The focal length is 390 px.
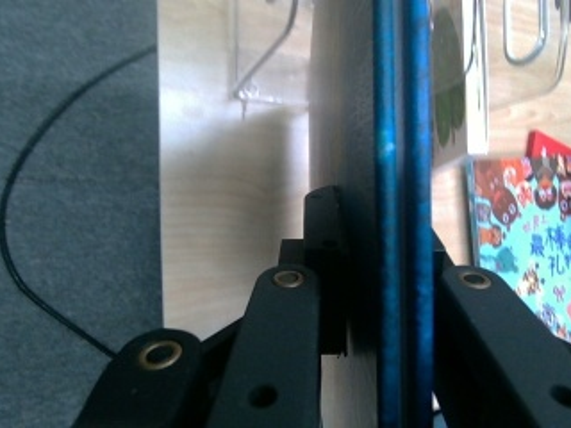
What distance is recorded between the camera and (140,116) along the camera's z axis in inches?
37.22

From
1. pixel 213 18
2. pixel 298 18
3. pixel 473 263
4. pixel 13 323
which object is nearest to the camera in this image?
pixel 213 18

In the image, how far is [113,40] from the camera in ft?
3.061

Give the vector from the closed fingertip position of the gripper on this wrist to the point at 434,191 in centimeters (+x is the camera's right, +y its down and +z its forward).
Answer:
(15.0, -2.7, 31.8)

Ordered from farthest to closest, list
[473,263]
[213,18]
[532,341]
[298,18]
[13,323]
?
[13,323], [473,263], [298,18], [213,18], [532,341]

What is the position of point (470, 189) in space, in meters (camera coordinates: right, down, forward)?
(0.212, -0.028, 0.428)

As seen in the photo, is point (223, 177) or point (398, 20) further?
point (223, 177)

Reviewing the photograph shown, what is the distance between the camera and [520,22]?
1.528ft

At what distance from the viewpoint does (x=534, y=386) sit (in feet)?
0.154

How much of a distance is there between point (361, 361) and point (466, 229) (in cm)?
41.8

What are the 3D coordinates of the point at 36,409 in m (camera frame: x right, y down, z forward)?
(-0.525, 0.415, 0.863)

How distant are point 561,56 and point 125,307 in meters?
0.930

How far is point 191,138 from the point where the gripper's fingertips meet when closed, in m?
0.258

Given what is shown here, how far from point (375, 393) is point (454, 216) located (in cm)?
41.5

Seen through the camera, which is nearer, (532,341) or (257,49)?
(532,341)

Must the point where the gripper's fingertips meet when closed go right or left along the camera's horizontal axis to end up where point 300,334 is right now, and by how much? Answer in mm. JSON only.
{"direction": "left", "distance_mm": 17}

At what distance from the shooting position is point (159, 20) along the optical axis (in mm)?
333

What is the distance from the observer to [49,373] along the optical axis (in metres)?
0.871

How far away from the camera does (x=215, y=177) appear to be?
34.5cm

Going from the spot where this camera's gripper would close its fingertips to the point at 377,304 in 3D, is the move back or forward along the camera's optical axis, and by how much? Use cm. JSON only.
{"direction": "back", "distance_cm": 4.6}

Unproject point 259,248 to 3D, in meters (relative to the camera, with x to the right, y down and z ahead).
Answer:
(-0.023, 0.032, 0.357)

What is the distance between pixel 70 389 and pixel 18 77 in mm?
683

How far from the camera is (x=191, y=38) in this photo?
341mm

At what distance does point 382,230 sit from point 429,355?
0.022 m

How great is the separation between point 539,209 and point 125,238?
0.834 meters

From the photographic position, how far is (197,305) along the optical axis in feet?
1.107

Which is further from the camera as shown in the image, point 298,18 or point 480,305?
point 298,18
